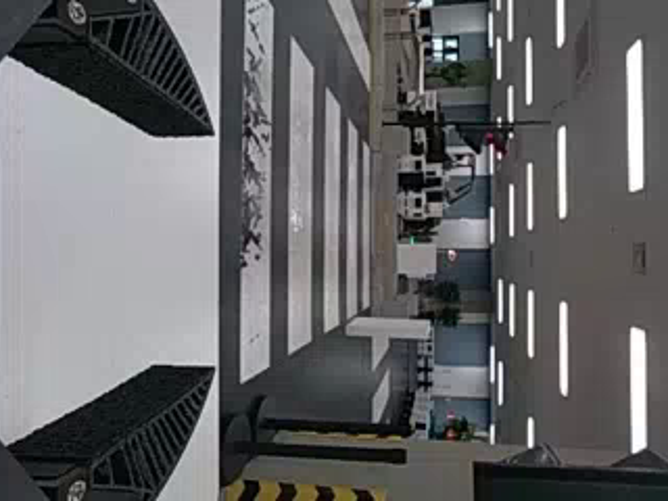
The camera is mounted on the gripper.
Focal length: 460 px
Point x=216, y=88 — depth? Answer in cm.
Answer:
68.1 cm or so.
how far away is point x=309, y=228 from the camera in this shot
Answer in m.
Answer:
Point x=309, y=228 sits about 3.691 m away.
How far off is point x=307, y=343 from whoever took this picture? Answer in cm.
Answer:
About 360.4 cm.
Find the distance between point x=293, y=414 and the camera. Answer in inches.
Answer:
The camera is 128.9 in from point x=293, y=414.
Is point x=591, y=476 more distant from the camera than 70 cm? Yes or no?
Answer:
yes
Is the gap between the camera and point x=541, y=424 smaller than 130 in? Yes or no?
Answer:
no
